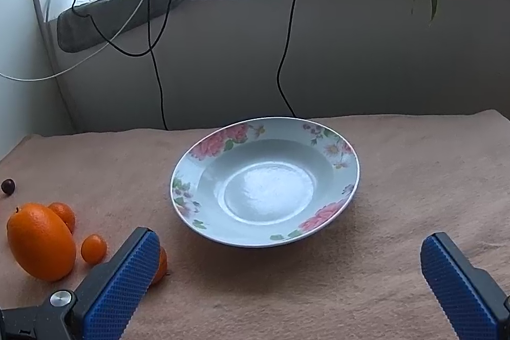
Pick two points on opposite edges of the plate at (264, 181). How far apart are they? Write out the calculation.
Actual span ≈ 17.5 cm
Edges: (170, 182), (358, 182)
Span in pixels = 358 - 170 = 188 px
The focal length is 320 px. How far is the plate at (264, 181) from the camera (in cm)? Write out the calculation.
Distance from the camera = focal length × actual span / span in pixels = 320 × 17.5 / 188 = 29.8 cm
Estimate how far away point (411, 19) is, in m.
0.471
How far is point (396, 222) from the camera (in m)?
0.265
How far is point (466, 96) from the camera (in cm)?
54.5
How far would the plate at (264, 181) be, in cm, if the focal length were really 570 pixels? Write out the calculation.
Distance from the camera = focal length × actual span / span in pixels = 570 × 17.5 / 188 = 53.1 cm
